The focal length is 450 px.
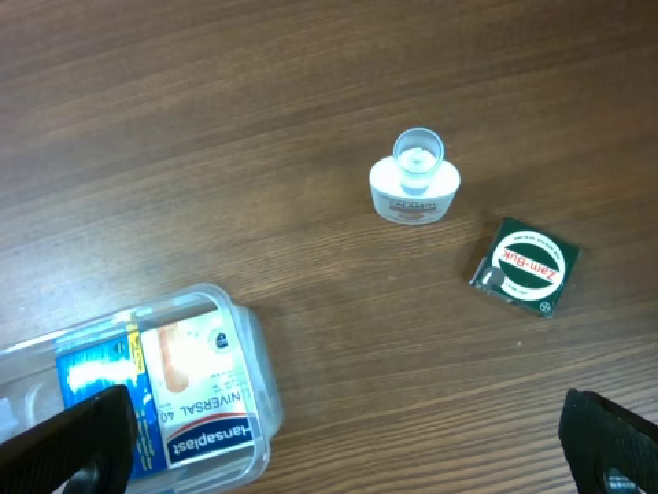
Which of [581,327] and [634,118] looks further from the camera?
[634,118]

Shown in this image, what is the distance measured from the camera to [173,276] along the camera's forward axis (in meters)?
0.420

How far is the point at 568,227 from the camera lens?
14.75 inches

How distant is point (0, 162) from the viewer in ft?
1.537

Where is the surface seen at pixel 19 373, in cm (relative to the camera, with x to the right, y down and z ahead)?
(-28.3, 11.6, 42.5)

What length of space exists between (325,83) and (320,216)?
13.3 centimetres

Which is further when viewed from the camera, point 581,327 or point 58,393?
point 58,393

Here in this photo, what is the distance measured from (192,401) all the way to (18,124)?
1.137 feet

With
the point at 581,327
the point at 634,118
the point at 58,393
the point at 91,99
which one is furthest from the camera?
the point at 91,99

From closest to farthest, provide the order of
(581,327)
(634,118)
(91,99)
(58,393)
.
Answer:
1. (581,327)
2. (634,118)
3. (58,393)
4. (91,99)

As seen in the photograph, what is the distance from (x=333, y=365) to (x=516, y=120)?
277 millimetres

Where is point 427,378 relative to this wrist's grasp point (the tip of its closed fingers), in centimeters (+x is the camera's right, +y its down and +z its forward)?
(7.7, 7.6, 27.6)

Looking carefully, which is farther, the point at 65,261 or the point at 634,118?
the point at 65,261

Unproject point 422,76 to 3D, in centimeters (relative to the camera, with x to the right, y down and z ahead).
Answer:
(9.1, -16.4, 42.0)

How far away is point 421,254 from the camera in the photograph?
39.0 centimetres

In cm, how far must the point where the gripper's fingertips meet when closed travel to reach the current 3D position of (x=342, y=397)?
29.8

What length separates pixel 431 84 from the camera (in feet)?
1.369

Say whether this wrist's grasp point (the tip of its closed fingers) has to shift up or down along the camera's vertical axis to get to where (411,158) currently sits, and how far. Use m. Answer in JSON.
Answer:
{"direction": "up", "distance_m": 0.089}

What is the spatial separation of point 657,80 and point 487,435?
355 millimetres

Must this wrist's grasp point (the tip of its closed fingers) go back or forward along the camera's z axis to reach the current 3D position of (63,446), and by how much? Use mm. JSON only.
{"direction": "back", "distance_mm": 21}

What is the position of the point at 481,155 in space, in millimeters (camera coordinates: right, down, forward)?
(140, -83, 397)

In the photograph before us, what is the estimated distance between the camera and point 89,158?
455mm

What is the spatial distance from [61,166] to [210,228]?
0.171m

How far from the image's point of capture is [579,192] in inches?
14.90

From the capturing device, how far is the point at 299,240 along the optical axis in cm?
40.8

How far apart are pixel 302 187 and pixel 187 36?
0.676 feet

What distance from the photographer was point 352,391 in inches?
14.87
